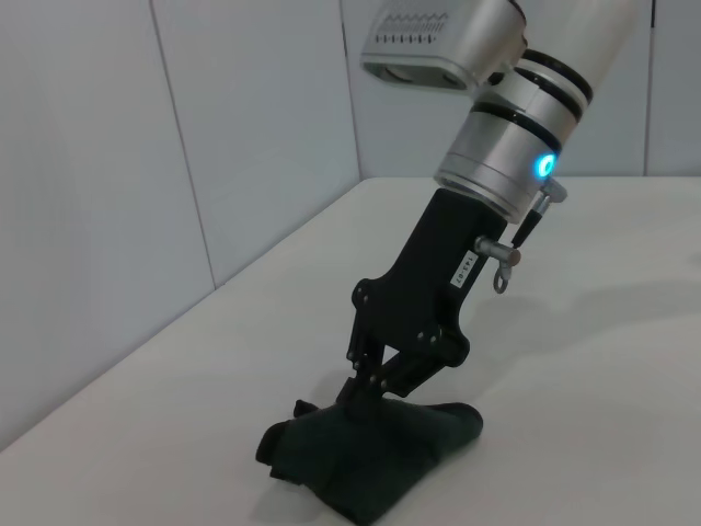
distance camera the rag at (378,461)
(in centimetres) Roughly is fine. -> 39 cm.
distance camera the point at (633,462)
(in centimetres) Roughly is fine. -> 40 cm.
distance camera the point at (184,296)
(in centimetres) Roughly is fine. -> 65 cm.
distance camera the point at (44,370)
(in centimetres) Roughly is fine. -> 51 cm.
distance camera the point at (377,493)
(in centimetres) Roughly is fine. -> 38 cm.
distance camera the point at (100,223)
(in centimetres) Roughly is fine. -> 55 cm.
